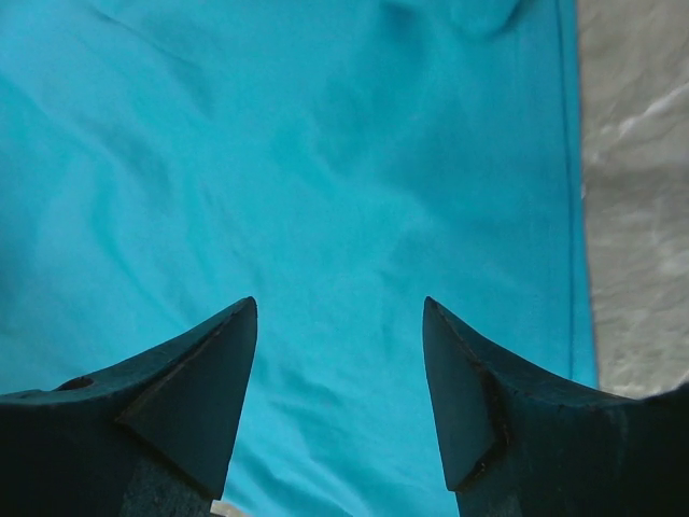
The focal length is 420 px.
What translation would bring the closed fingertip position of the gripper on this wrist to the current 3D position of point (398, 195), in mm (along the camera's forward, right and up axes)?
(69, 29, 50)

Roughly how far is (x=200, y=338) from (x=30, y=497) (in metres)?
0.054

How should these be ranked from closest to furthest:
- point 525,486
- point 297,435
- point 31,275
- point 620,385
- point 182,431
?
point 525,486 < point 182,431 < point 620,385 < point 297,435 < point 31,275

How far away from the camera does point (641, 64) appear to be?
0.166m

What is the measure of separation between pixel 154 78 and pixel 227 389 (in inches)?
7.97

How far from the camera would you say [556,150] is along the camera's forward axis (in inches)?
7.34

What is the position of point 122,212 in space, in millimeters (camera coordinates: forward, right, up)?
(288, -158, 30)

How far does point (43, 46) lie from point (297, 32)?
17.4 cm

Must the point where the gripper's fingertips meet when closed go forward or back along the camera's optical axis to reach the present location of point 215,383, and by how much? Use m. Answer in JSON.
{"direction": "back", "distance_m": 0.043}

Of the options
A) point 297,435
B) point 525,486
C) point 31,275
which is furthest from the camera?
point 31,275

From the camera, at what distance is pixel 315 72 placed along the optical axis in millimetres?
208

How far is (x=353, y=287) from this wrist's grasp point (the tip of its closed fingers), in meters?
0.098

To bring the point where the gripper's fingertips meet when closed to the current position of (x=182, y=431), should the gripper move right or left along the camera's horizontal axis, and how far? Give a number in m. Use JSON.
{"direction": "left", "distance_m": 0.030}

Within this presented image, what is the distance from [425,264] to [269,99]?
12.0 cm

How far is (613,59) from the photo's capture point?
6.61 inches

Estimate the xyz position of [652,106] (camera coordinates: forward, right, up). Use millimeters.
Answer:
(169, 121, 61)

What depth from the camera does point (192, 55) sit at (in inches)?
8.95

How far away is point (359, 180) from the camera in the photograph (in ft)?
0.729

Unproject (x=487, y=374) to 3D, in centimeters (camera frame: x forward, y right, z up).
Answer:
(8.2, 2.6, -2.3)

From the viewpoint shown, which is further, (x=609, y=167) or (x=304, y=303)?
(x=304, y=303)

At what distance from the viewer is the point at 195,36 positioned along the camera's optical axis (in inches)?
8.73

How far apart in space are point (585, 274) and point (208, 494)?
0.184 meters

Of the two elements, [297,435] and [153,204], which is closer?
[153,204]

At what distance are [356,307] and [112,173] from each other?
18.4 cm

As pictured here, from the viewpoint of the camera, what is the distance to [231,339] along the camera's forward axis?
0.392 feet

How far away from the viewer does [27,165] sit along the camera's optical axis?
30.2 cm

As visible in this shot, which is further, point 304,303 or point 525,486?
point 304,303
